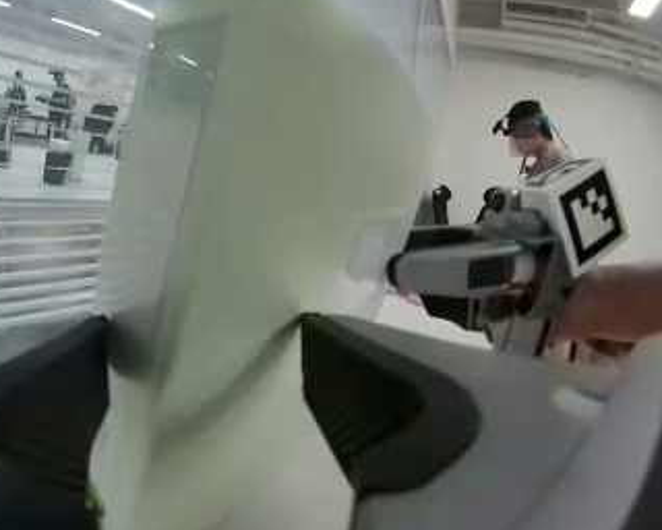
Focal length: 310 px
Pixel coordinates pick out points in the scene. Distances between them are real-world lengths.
The Euclidean distance from the spot at (65,309) to the spot at (34,237) measures 114 mm.
Looking at the spot at (98,5) and the spot at (65,309), what sits nearer the lens is the spot at (98,5).
Looking at the spot at (456,230) and the spot at (406,3), the one further back is the spot at (406,3).
Of the spot at (25,56) and the spot at (34,237), the one with the larger depth is the spot at (34,237).
The spot at (98,5) lies at a distance from the spot at (25,56) of about 105 mm.
